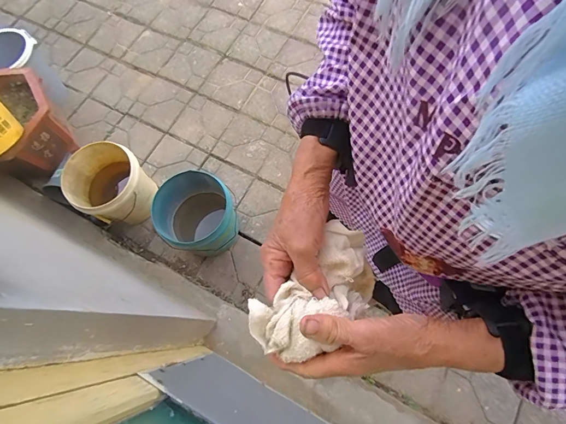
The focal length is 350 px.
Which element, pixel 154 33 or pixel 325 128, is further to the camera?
pixel 154 33

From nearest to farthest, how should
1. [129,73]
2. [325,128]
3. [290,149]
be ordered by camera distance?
1. [325,128]
2. [290,149]
3. [129,73]

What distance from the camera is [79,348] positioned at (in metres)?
0.549

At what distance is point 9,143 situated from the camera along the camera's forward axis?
1.170m

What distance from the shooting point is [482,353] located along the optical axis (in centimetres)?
29.3

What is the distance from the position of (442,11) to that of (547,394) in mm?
295

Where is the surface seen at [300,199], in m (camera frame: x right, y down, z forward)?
(0.018, -0.012, 0.347)

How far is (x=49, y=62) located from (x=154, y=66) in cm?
55.2

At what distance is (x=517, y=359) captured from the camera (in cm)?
29.5

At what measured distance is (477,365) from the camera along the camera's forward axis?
0.959ft

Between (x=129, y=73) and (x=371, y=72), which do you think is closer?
(x=371, y=72)

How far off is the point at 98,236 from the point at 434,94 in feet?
4.496

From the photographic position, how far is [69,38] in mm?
1780

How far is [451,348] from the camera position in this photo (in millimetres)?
300

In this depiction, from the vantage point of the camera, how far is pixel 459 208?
24.3 centimetres

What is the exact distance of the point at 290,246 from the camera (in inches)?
13.38

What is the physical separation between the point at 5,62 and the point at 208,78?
2.589 feet

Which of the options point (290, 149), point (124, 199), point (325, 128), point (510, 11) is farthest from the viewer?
point (290, 149)

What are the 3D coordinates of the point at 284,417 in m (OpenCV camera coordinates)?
(0.004, 0.590, 0.992)

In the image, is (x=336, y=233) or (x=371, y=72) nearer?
(x=371, y=72)

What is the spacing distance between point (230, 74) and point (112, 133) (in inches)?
23.42

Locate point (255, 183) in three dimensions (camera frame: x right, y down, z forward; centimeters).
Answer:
(-11.4, -11.8, 142.7)

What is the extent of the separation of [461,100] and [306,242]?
0.614ft
